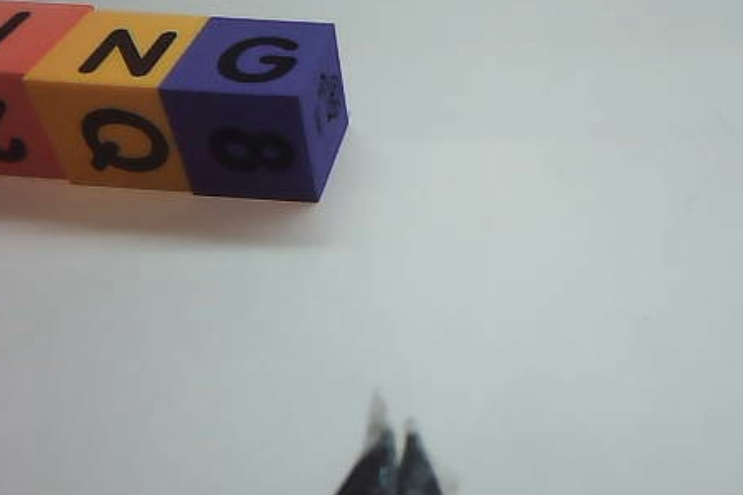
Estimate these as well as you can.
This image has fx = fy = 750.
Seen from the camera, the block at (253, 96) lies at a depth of 26.5 cm.
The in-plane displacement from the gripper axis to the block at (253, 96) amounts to 7.0 cm to the left and 3.8 cm down.
